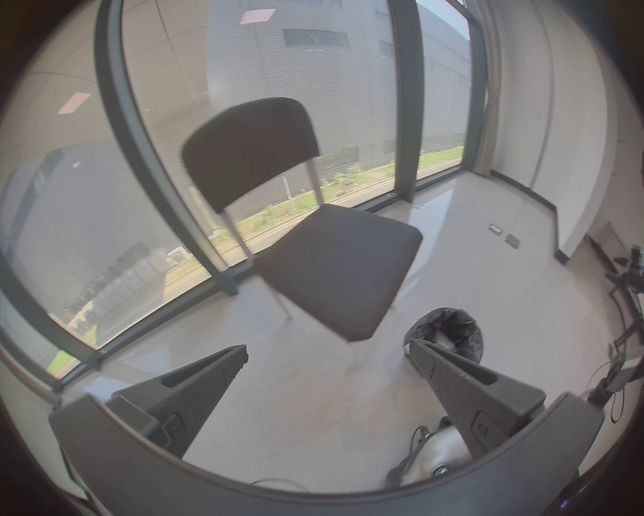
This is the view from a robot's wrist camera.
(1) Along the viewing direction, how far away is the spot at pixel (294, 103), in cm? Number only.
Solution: 38.5
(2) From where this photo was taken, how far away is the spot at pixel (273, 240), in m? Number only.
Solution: 1.045
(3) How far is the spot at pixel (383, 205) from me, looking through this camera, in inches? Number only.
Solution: 50.6
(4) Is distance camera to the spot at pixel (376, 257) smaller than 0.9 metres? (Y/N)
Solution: Y.
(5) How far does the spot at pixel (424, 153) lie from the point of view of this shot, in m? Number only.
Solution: 1.300
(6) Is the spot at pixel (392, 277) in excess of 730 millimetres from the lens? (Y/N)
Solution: N.
